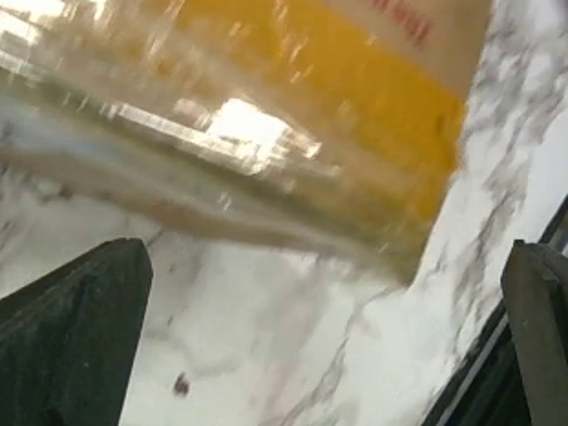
distance from camera to the point at (307, 15) (mm)	190
the point at (377, 154) observed depth (mm)	204
nearer to lens (the point at (371, 280) / the point at (415, 262))	point at (415, 262)
3D dist the point at (300, 227) to the point at (371, 280) (mm)	211
